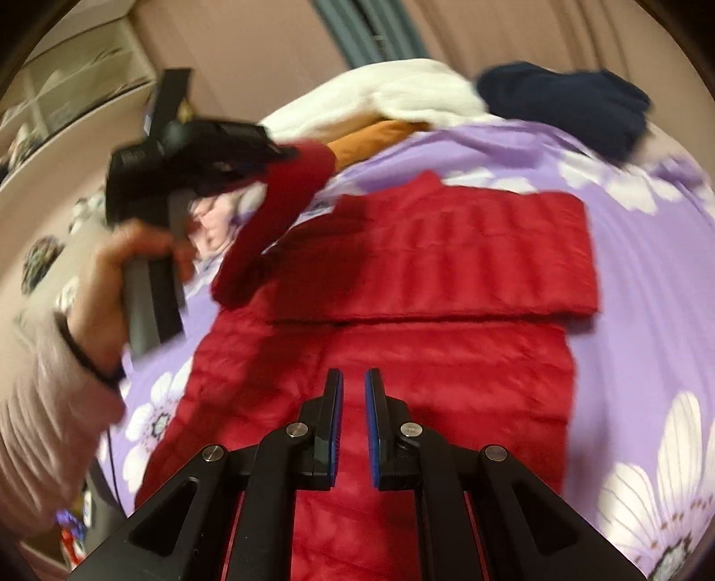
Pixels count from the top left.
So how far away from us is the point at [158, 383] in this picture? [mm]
approximately 381 millimeters
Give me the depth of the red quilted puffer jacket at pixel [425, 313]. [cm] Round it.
approximately 20 centimeters
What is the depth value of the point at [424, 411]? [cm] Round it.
approximately 16 centimeters
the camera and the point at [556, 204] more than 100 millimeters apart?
yes
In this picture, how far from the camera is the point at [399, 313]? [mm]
approximately 216 millimeters
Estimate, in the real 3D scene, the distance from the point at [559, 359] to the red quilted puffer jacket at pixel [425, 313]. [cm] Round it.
approximately 11 centimeters
